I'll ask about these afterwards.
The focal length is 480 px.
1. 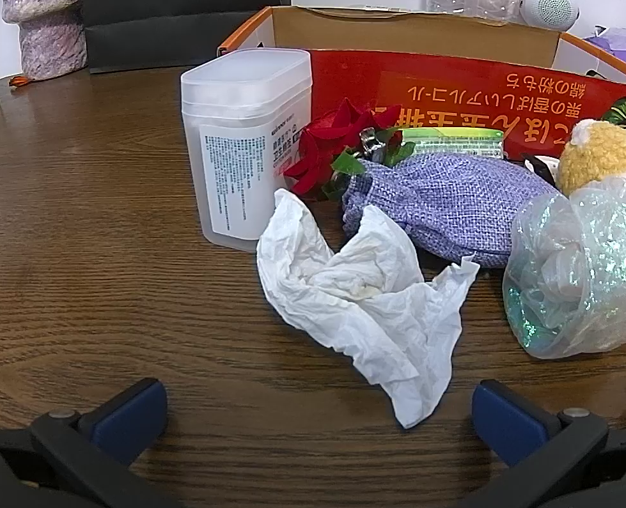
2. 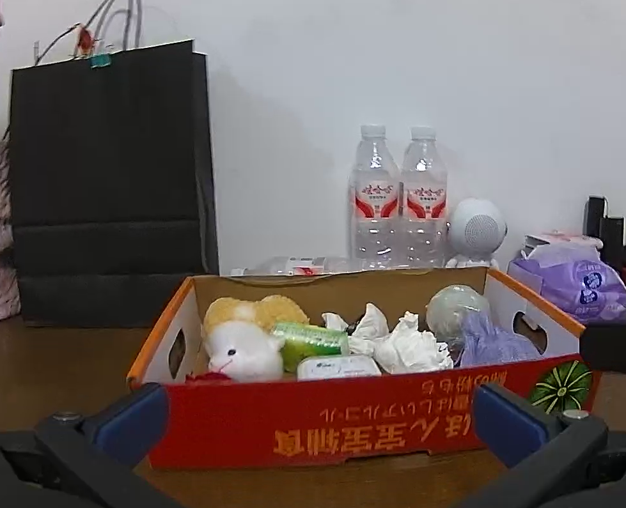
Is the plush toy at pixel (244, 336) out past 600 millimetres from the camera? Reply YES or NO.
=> NO
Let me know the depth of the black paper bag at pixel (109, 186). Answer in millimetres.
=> 504 millimetres
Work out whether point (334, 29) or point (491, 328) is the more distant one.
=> Point (334, 29)
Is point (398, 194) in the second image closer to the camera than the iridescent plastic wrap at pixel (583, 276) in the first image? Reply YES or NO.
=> NO
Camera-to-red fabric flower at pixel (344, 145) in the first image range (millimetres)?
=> 193 millimetres
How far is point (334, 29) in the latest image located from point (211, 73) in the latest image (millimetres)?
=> 172 millimetres
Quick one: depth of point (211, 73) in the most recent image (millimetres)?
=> 591 millimetres
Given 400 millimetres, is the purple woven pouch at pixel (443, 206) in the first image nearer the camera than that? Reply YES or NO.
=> YES
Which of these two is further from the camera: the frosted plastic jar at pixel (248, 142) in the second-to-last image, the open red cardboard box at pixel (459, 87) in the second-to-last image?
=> The open red cardboard box
